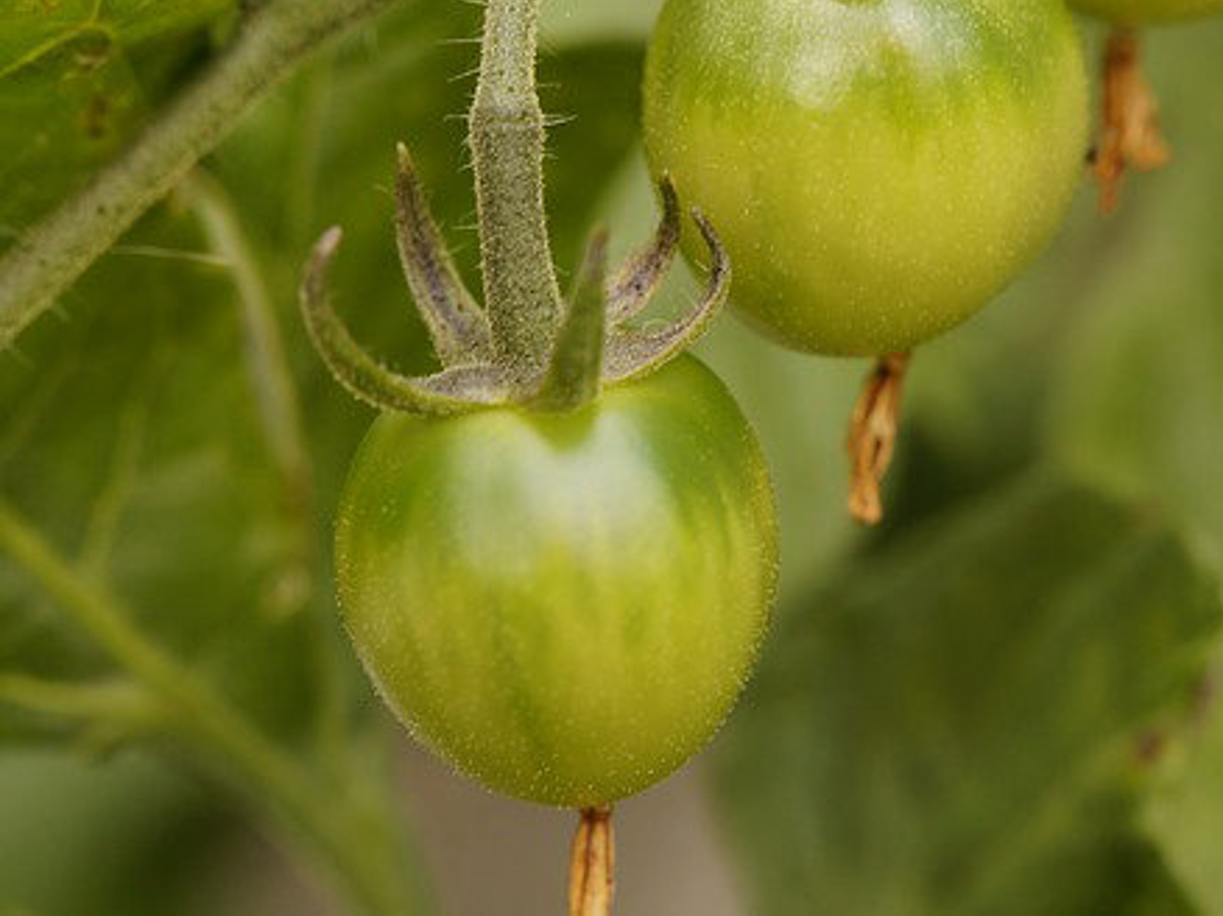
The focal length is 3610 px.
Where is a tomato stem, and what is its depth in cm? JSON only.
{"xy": [515, 132], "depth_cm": 19.8}
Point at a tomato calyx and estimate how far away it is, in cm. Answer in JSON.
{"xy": [467, 325], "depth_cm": 20.5}
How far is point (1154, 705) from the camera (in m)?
0.27
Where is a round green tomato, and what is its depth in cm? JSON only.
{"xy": [559, 582], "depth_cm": 19.6}
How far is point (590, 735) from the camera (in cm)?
20.0
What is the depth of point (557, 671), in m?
0.20
